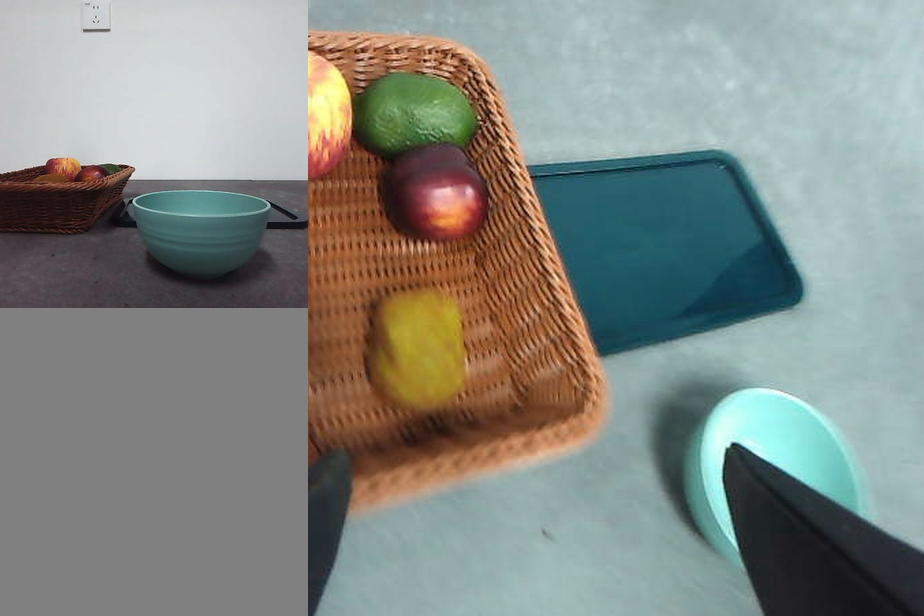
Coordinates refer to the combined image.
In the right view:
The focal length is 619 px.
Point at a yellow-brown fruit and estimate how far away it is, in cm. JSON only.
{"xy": [417, 347], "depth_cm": 33.5}
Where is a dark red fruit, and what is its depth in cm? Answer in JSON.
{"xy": [436, 191], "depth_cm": 37.7}
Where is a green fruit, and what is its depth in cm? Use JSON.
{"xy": [416, 112], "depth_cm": 40.0}
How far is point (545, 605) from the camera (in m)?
0.36
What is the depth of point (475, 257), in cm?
43.2
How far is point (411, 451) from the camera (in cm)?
33.8
